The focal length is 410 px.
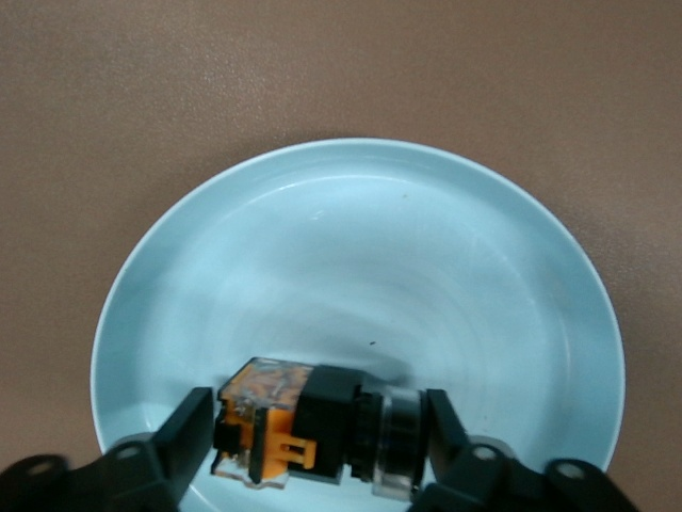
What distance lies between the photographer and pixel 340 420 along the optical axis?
12.9 centimetres

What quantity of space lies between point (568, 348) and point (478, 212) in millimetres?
61

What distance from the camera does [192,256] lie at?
0.479ft

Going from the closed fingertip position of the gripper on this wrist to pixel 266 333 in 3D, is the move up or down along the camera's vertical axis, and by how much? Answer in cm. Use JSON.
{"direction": "up", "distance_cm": 3.5}

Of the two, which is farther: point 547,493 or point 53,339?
point 53,339

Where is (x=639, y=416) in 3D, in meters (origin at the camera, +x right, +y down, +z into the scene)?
(0.122, 0.064, 0.169)

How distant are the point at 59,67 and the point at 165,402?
0.126 metres

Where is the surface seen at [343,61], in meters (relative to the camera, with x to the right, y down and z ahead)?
(0.000, -0.068, 0.140)

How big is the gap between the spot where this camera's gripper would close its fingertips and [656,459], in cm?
14.4

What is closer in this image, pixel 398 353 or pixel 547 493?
pixel 547 493

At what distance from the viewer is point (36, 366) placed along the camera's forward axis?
16.4 centimetres

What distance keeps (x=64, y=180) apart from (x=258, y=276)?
0.078 meters

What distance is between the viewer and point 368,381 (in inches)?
6.31

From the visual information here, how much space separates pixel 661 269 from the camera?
0.511 feet

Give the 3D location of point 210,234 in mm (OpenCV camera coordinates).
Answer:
(-47, -9, 144)

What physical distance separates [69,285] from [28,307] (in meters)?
0.020

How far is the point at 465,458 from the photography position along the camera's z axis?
4.30 inches

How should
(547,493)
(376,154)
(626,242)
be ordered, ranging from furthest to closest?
(626,242), (376,154), (547,493)

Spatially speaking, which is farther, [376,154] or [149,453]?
[376,154]

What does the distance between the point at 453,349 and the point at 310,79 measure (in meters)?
0.111

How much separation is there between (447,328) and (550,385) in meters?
0.046

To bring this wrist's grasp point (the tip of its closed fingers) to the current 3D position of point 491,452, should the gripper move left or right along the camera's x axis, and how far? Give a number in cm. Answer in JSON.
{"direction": "right", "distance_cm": 4.9}

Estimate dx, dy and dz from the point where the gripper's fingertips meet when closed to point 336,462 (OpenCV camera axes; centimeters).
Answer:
(0.8, 0.0, -3.7)

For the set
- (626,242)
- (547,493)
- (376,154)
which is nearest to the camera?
(547,493)

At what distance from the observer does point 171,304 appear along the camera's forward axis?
0.495 ft

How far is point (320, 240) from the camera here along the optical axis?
5.84 inches

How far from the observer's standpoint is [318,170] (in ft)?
0.452
